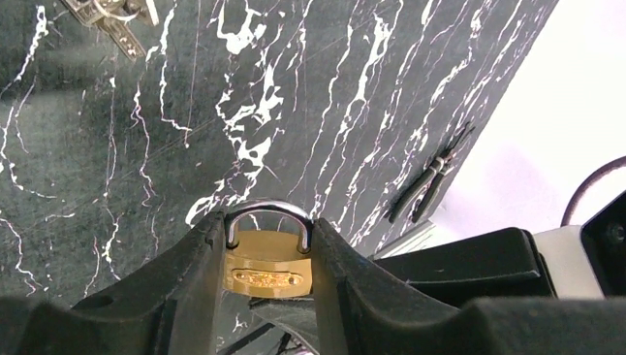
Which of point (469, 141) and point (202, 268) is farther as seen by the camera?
point (469, 141)

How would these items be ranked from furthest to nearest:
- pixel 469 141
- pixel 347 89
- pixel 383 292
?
1. pixel 469 141
2. pixel 347 89
3. pixel 383 292

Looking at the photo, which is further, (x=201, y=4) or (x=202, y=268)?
(x=201, y=4)

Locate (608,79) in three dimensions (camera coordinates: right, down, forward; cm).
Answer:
(38.5, -12.9, 57.9)

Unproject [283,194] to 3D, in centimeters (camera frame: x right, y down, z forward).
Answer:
(-2.3, 1.3, 32.3)

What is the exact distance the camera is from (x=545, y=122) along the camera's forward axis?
2.084ft

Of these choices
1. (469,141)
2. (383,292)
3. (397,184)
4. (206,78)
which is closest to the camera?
(383,292)

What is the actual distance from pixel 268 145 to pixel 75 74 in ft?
0.450

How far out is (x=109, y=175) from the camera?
0.190m

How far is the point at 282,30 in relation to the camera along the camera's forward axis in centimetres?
22.0

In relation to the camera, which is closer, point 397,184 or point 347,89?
point 347,89

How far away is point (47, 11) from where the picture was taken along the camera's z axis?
13.2 centimetres

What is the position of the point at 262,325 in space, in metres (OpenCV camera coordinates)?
(-0.056, 0.161, 0.456)

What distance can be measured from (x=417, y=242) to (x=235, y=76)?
620mm

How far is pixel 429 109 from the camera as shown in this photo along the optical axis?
447 millimetres

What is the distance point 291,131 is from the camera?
281 millimetres

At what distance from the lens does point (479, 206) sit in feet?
2.388

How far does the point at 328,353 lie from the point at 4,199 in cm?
14.3

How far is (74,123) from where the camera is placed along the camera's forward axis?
6.37 inches

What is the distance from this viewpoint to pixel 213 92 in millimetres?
210

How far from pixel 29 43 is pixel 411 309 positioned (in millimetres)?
145

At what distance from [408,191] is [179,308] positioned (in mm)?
503

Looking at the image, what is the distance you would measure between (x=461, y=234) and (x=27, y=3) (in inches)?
29.17
